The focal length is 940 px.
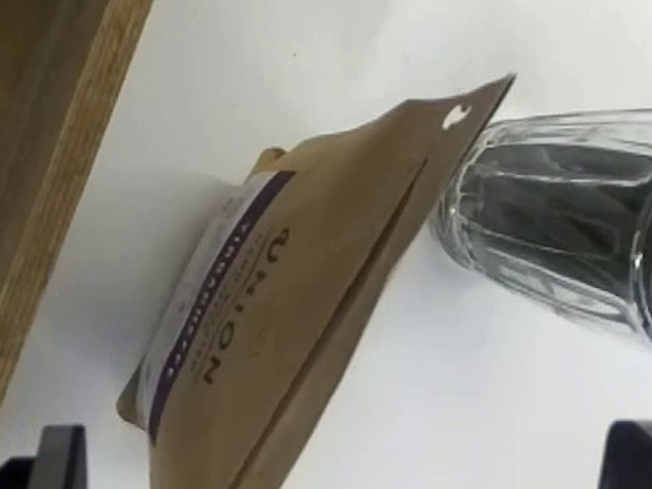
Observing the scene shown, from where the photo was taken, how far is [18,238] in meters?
0.21

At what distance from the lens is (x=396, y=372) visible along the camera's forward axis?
0.41 metres

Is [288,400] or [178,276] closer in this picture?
[288,400]

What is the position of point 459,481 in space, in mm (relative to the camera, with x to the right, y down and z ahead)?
(59, 108, 437)

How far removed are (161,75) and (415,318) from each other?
0.15 m

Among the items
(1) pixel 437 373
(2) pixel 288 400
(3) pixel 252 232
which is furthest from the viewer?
(1) pixel 437 373

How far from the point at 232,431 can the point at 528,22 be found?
253 mm

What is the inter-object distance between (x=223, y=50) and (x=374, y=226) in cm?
17.1

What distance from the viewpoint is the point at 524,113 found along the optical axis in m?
0.42

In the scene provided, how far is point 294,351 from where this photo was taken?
0.687ft

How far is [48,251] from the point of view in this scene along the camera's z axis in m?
0.21

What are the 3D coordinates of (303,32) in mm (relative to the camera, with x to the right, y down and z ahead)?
(-10, -80, 372)

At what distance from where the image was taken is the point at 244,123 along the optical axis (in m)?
0.37

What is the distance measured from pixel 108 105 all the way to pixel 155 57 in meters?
0.15

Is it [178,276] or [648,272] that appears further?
[178,276]

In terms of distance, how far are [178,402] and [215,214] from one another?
11.8cm

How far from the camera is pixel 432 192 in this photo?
0.20 m

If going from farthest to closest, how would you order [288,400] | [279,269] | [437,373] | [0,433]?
[437,373], [0,433], [279,269], [288,400]

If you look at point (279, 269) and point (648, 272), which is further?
point (648, 272)

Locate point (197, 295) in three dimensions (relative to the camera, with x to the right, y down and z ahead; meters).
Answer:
(-0.041, 0.016, 0.303)

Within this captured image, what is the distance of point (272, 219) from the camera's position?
26.8cm

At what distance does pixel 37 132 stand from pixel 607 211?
169 mm

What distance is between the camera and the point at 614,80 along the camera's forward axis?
1.413ft
